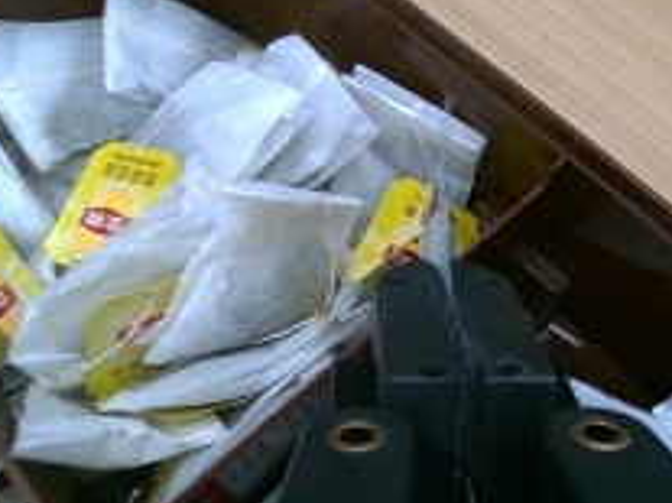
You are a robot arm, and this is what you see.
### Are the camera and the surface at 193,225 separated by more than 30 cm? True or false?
false

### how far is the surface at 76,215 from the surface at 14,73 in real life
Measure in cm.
3.9

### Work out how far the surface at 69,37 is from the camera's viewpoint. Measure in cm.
18.5

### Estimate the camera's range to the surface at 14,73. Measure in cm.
17.3

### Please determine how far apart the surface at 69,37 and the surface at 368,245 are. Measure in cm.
9.3

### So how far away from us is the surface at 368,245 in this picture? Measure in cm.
17.2

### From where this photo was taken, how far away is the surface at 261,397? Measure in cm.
13.6

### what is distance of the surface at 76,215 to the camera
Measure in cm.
16.5

